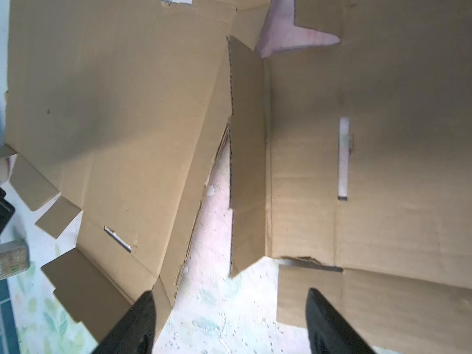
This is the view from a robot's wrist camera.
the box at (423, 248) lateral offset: 13.4 cm right
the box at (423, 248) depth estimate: 14.8 cm
